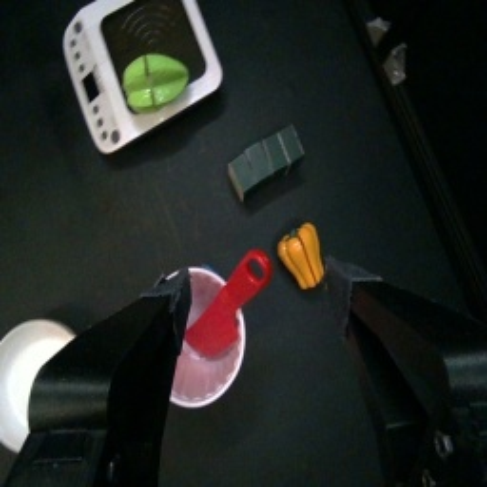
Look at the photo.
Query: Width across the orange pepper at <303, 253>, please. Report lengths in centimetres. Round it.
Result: 5 cm
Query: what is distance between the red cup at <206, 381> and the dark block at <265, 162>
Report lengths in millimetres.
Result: 212 mm
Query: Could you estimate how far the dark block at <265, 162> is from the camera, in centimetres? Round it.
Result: 39 cm
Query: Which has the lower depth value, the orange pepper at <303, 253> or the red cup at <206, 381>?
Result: the red cup
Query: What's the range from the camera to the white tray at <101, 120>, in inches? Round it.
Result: 16 in
